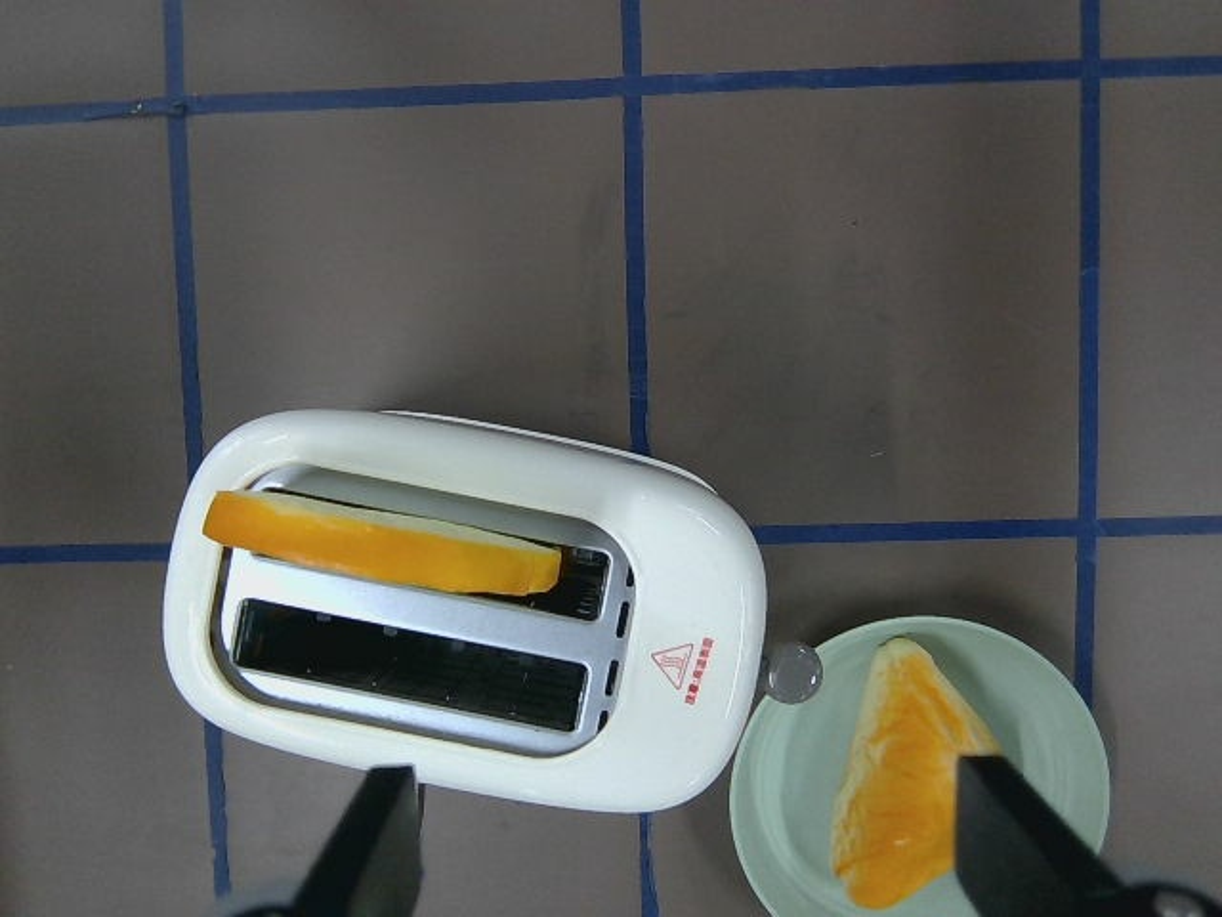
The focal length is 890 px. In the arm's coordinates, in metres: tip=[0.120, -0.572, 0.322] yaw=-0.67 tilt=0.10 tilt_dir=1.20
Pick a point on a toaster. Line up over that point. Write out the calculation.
Toaster: pixel (669, 554)
Going straight down, the gripper lands at: (662, 609)
Gap right in the picture ≈ 0.002 m
Gap up in the picture ≈ 0.020 m
Picture right, in the arm's axes = (cos(yaw), sin(yaw)) = (cos(-0.67), sin(-0.67)) = (0.784, -0.621)
Picture up, in the arm's axes = (-sin(yaw), cos(yaw)) = (0.621, 0.784)
Move = gap right × picture right + gap up × picture up = 0.002 × (0.784, -0.621) + 0.020 × (0.621, 0.784) = (0.014, 0.014) m
New position = tip + move = (0.120, -0.572) + (0.014, 0.014) = (0.134, -0.558) m
Distance to move = √(0.014² + 0.014²) = 0.01980 m
Lined up to begin with (within 0.02 m)? 0.01980 < 0.02, so yes
